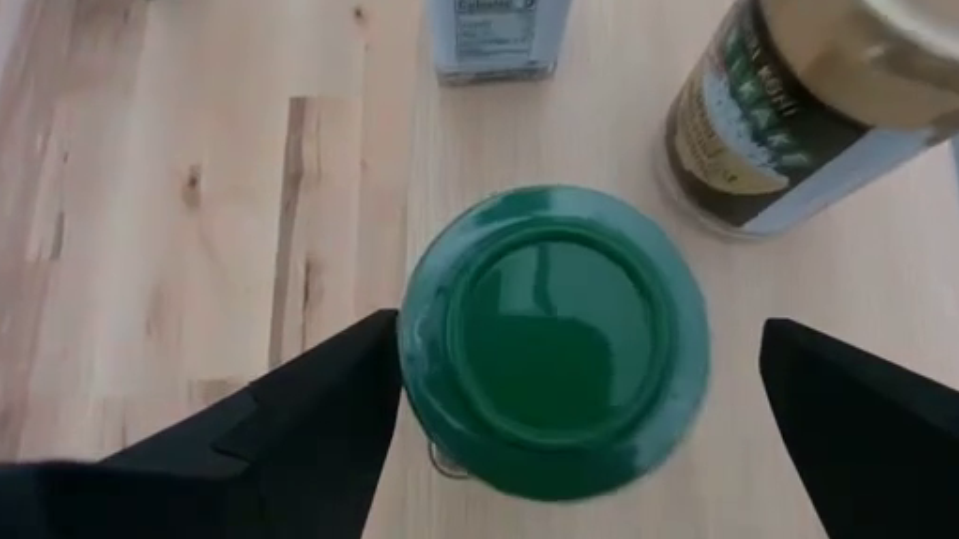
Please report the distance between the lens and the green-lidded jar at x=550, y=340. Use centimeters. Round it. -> 8 cm
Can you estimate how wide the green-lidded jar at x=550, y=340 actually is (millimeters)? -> 44 mm
